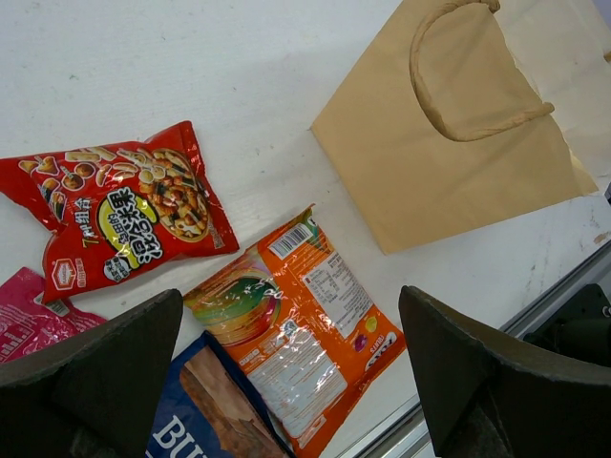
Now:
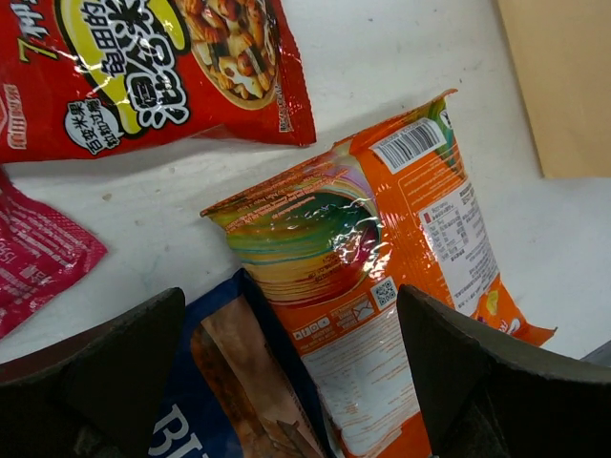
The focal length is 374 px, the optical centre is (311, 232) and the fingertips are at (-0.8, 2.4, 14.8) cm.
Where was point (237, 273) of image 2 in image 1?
[202, 333]
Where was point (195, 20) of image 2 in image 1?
[160, 206]
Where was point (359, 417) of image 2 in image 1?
[290, 409]
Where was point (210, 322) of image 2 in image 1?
[190, 363]
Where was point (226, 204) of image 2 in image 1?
[190, 294]
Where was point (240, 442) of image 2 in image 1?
[217, 435]
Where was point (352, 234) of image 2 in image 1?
[263, 297]
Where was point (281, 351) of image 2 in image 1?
[235, 375]
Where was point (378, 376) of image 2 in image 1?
[296, 380]
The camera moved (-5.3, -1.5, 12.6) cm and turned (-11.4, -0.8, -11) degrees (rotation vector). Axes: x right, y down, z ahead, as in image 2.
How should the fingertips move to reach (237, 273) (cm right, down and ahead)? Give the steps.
Same point in image 1: (202, 333)
Lens distortion: small
Without the rotation = (202, 333) rotated by (11.4, 0.8, 11) degrees = (201, 235)
Disparity in y = 235 - 273 = -38 px
Pixels from centre = 235 - 232 = 3 px
Depth = (focal length * move down - pixels from centre * move ahead) / disparity = (374 * (-1.5) - 3 * 12.6) / (-38) = (-561 - 37.8) / (-38) = -598.8 / (-38) = 15.8 cm
Right of the camera = (x - centre x) * depth / focal length = (237 - 311) * 15.8 / 374 = -3.1 cm
Down from the camera = (y - centre y) * depth / focal length = (273 - 232) * 15.8 / 374 = 1.7 cm
From the fingertips = (right, down, depth) - fingertips = (-3.1, 1.7, 15.8) - (-0.8, 2.4, 14.8) = (-2.3, -0.7, 1.0) cm
Between the fingers? maybe
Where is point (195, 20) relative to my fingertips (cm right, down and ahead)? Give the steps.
Same point in image 1: (160, 206)
Lens distortion: small
Without the rotation = (160, 206) rotated by (11.4, 0.8, 11) degrees = (175, 101)
Disparity in y = 101 - 20 = 81 px
Pixels from centre = 101 - 232 = -131 px
Depth = (focal length * move down - pixels from centre * move ahead) / disparity = (374 * (-1.5) - (-131) * 12.6) / 81 = (-561 - (-1650.6)) / 81 = 1089.6 / 81 = 13.5 cm
Right of the camera: about -4.3 cm
Down from the camera: about -7.8 cm
From the fingertips = (right, down, depth) - fingertips = (-4.3, -7.8, 13.5) - (-0.8, 2.4, 14.8) = (-3.5, -10.2, -1.3) cm
Between the fingers? no
